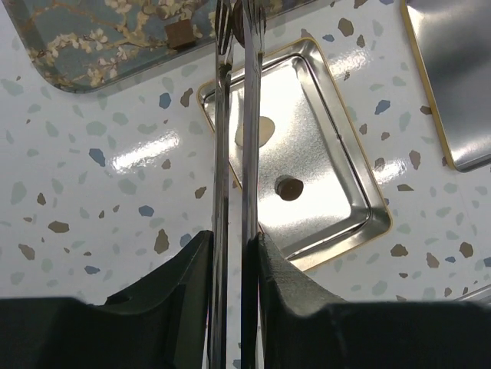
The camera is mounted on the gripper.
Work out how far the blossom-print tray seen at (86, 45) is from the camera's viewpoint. ~11.3 in.
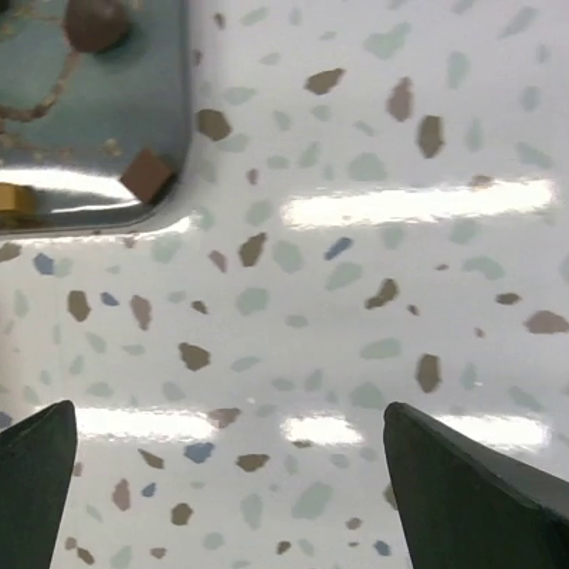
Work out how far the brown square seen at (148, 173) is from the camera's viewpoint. ~11.4 in.
